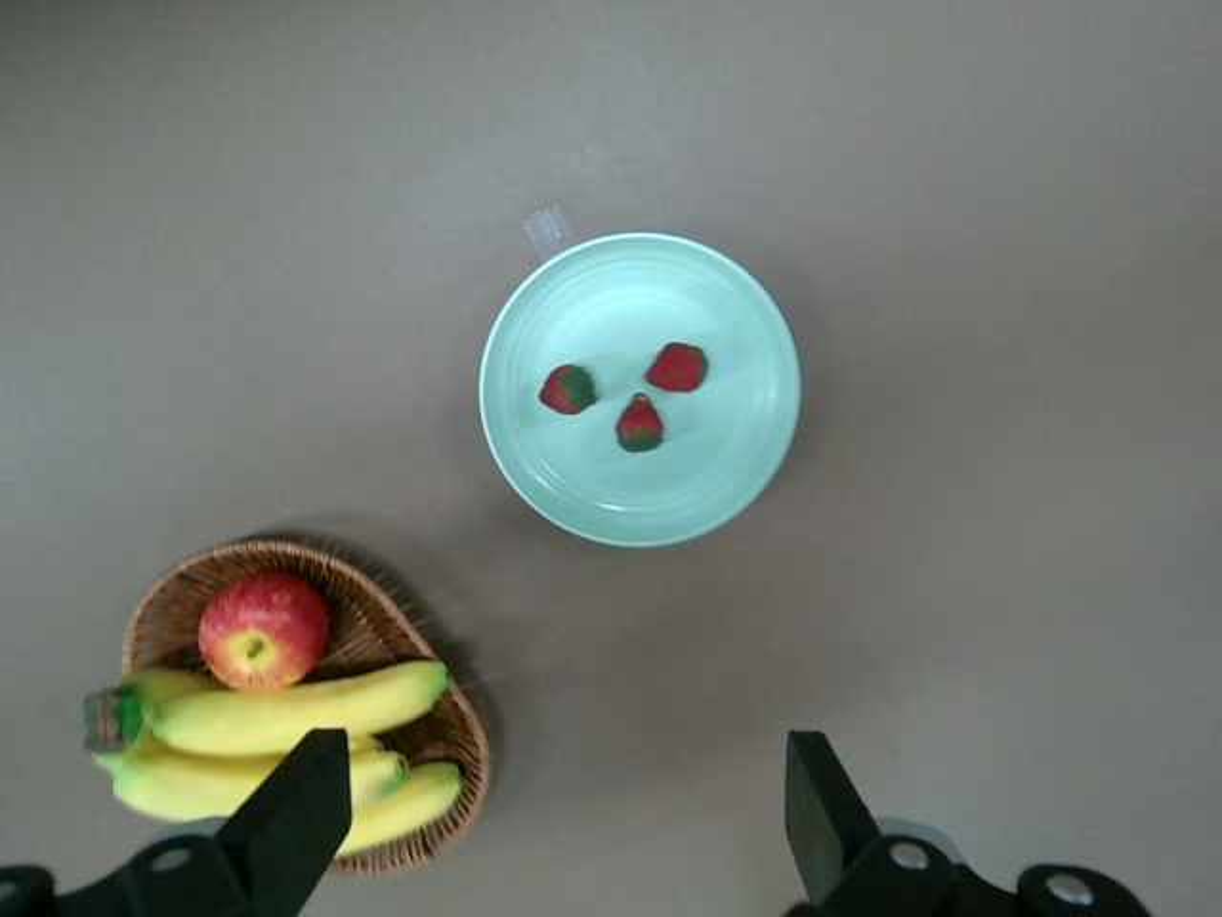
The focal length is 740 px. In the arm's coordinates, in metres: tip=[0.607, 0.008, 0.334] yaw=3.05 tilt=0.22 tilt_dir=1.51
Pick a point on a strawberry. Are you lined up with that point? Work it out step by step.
Strawberry: at (638, 428)
Going straight down, the gripper lands at: (596, 407)
Error right in the picture: about 0.026 m
Error up in the picture: about -0.009 m
Picture right, in the arm's axes = (cos(yaw), sin(yaw)) = (cos(3.05), sin(3.05)) = (-0.996, 0.091)
Picture up, in the arm's axes = (-sin(yaw), cos(yaw)) = (-0.091, -0.996)
Move = error right * picture right + error up * picture up = 0.026 * (-0.996, 0.091) + (-0.009) * (-0.091, -0.996) = (-0.025, 0.011) m
New position = tip + move = (0.607, 0.008) + (-0.025, 0.011) = (0.582, 0.019) m
Length of the move = sqrt((-0.025)^2 + 0.011^2) = 0.027 m
Lined up (within 0.02 m)? 0.027 >= 0.02, so no
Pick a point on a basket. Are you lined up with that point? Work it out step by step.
Basket: at (375, 635)
Going straight down, the gripper lands at: (596, 407)
Error right in the picture: about -0.159 m
Error up in the picture: about -0.155 m
Picture right, in the arm's axes = (cos(yaw), sin(yaw)) = (cos(3.05), sin(3.05)) = (-0.996, 0.091)
Picture up, in the arm's axes = (-sin(yaw), cos(yaw)) = (-0.091, -0.996)
Move = error right * picture right + error up * picture up = -0.159 * (-0.996, 0.091) + (-0.155) * (-0.091, -0.996) = (0.172, 0.140) m
New position = tip + move = (0.607, 0.008) + (0.172, 0.140) = (0.779, 0.148) m
Length of the move = sqrt(0.172^2 + 0.140^2) = 0.222 m
Lined up (within 0.02 m)? 0.222 >= 0.02, so no
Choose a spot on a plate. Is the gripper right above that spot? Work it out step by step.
Plate: at (617, 297)
Going straight down, the gripper lands at: (596, 407)
Error right in the picture: about 0.016 m
Error up in the picture: about 0.070 m
Picture right, in the arm's axes = (cos(yaw), sin(yaw)) = (cos(3.05), sin(3.05)) = (-0.996, 0.091)
Picture up, in the arm's axes = (-sin(yaw), cos(yaw)) = (-0.091, -0.996)
Move = error right * picture right + error up * picture up = 0.016 * (-0.996, 0.091) + 0.070 * (-0.091, -0.996) = (-0.022, -0.068) m
New position = tip + move = (0.607, 0.008) + (-0.022, -0.068) = (0.585, -0.060) m
Length of the move = sqrt((-0.022)^2 + (-0.068)^2) = 0.071 m
Lined up (within 0.02 m)? 0.071 >= 0.02, so no
